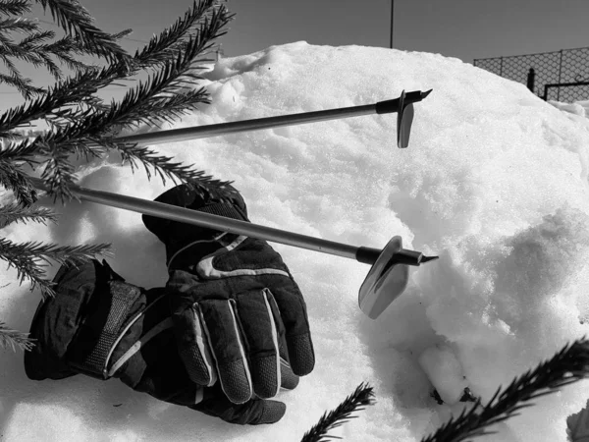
What's the as-the-crow-flies distance from the glove finger at (x=260, y=340) to the small ice chunk at (x=444, y=372), in millimetres?
Answer: Approx. 236 mm.
For the glove finger at (x=260, y=340) and pixel (x=375, y=182), which is farther from the camera?
Answer: Pixel (x=375, y=182).
How far away does pixel (x=531, y=179) sit from the point where this was shot, in millimetres?
Answer: Approx. 926 mm.
Which is more close to camera, pixel (x=176, y=195) or pixel (x=136, y=342)?
Answer: Pixel (x=136, y=342).
Can you tell how far the small ice chunk at (x=444, y=372) is from the camera, in millimetres?
Answer: Approx. 690 mm.
